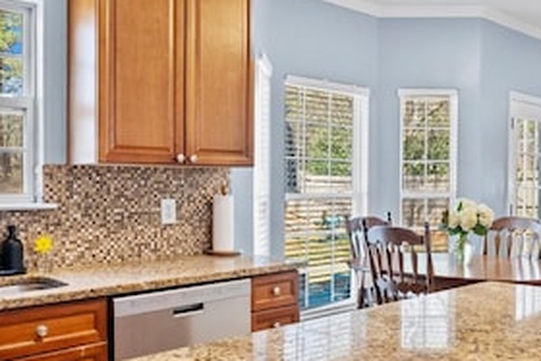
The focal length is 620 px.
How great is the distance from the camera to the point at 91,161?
2.79m

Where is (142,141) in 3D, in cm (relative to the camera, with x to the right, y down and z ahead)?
(-55, -16, 285)

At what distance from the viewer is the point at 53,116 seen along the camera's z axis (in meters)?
2.92

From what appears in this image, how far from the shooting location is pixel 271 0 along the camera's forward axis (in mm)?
4486

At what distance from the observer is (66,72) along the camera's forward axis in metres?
2.95

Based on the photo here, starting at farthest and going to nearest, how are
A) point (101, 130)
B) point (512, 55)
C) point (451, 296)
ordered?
1. point (512, 55)
2. point (101, 130)
3. point (451, 296)

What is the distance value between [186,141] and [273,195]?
57.5 inches

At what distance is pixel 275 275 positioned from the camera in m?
2.86

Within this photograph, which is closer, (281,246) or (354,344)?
(354,344)

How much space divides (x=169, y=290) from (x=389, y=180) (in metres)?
3.02

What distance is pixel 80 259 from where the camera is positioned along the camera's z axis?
2933 mm

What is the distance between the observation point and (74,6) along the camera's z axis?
2.92 m

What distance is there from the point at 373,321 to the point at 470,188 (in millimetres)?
3871

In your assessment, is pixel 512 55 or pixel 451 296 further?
pixel 512 55

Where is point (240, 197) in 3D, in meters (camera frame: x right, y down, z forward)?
(-0.16, 0.11, 3.75)

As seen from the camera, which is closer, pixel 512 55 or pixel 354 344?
pixel 354 344

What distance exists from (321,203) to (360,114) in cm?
84

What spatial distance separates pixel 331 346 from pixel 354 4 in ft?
13.6

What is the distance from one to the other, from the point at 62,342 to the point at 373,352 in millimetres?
1370

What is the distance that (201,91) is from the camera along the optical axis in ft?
9.96

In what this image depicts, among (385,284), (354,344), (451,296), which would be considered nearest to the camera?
(354,344)

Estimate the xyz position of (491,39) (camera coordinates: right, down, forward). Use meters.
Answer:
(1.91, -1.21, 5.19)

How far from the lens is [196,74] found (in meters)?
3.01
